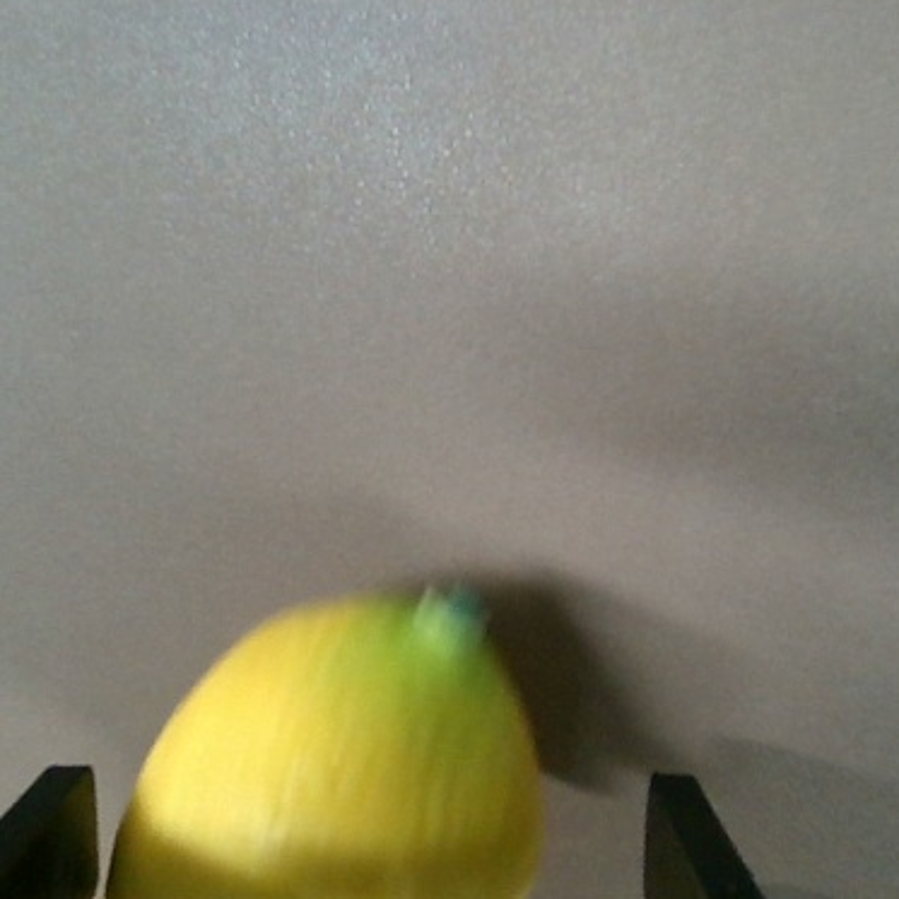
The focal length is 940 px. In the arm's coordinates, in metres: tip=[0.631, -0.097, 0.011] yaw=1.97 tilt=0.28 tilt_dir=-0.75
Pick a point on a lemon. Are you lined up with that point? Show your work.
Lemon: at (331, 839)
Going straight down, the gripper lands at: (373, 819)
Error right in the image ~ 0.009 m, ignoring height (the point only appears left of the landing spot because of the viewpoint)
Error up in the image ~ 0.024 m, ignoring height (the point only appears below the landing spot because of the viewpoint)
Image right, in the arm's axes = (cos(yaw), sin(yaw)) = (cos(1.97), sin(1.97)) = (-0.389, 0.921)
Image up, in the arm's axes = (-sin(yaw), cos(yaw)) = (-0.921, -0.389)
Move = error right * image right + error up * image up = 0.009 * (-0.389, 0.921) + 0.024 * (-0.921, -0.389) = (-0.026, -0.001) m
Goal = tip + move = (0.631, -0.097) + (-0.026, -0.001) = (0.605, -0.098) m
Length of the move = sqrt((-0.026)**2 + (-0.001)**2) = 0.026 m
Lined up (within 0.02 m)? 0.026 >= 0.02, so no
